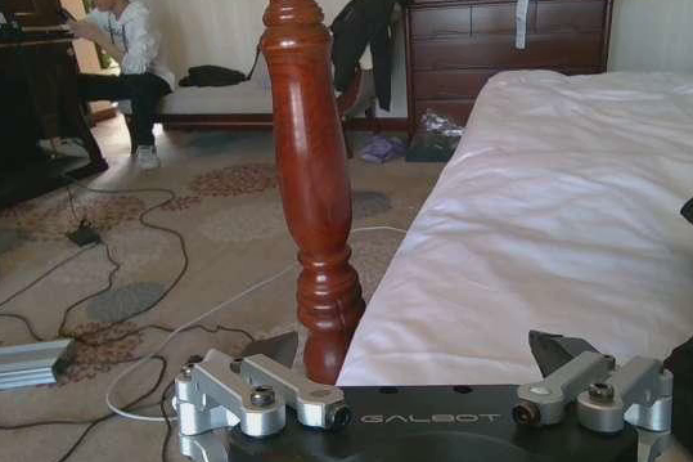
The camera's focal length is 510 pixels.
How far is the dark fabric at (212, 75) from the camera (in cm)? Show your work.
True size ~ 44.2 cm
Edge pixels: (184, 77), (243, 73)
Size in pixels = sqrt((243 - 184)**2 + (77 - 73)**2) = 59 px
Depth = focal length * true size / size in pixels = 510 * 44.2 / 59 = 382.1 cm
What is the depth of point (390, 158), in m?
3.06
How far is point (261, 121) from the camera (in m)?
3.22
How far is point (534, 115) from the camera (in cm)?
109.4
